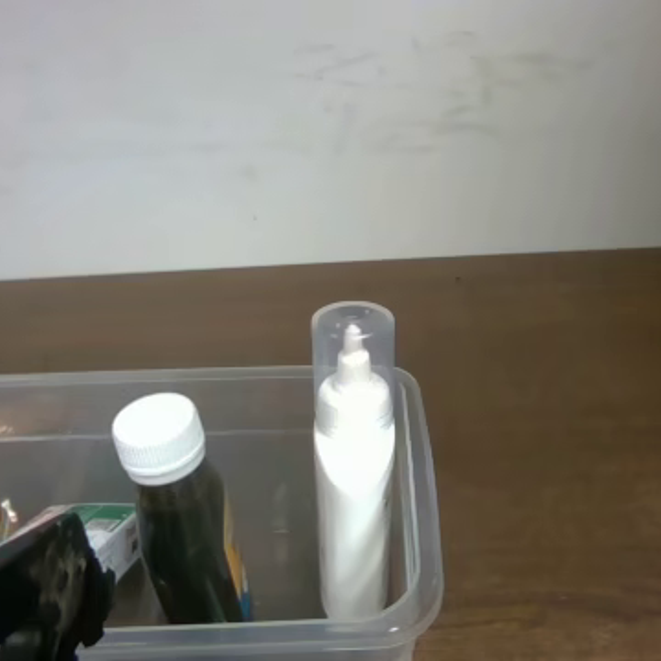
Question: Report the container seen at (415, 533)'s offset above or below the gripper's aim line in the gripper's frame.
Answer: The gripper's vertical error to the container seen at (415, 533), expressed in its own frame, is 7 cm down.

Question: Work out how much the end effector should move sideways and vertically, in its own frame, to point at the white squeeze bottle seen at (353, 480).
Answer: Move the gripper 1 cm left and 6 cm down.

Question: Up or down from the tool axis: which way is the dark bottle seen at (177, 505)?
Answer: In the gripper frame, the vertical direction toward the dark bottle seen at (177, 505) is down.

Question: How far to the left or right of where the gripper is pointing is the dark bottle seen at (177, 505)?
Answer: 7 cm left or so.

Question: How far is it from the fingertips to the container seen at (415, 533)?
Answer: Around 10 cm, I'd say.

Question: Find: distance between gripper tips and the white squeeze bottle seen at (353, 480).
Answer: It's 11 cm.

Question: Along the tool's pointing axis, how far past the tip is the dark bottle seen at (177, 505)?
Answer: Around 9 cm forward.

